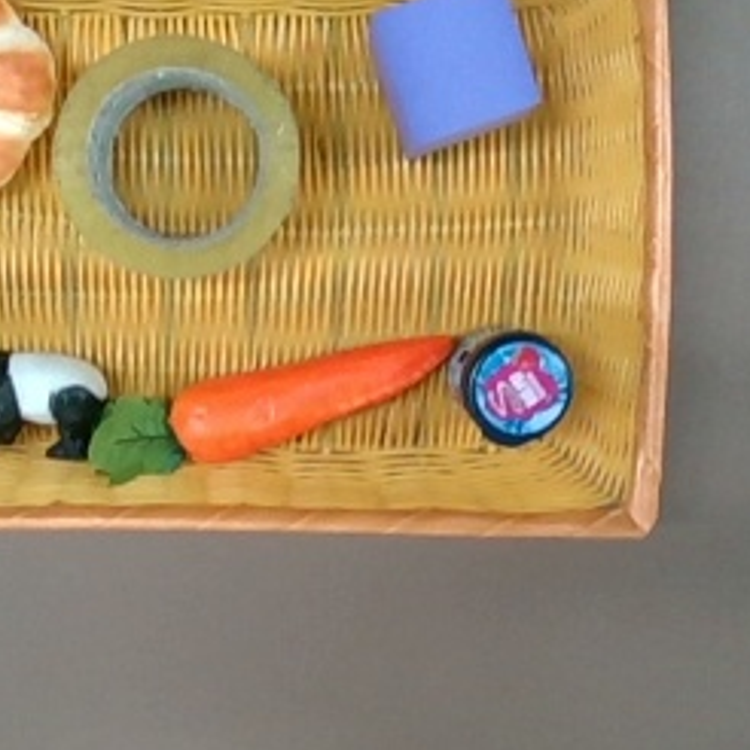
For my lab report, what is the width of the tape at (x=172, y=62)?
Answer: Approx. 11 cm
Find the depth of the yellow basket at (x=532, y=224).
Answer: Approx. 59 cm
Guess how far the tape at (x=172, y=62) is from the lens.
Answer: Approx. 54 cm
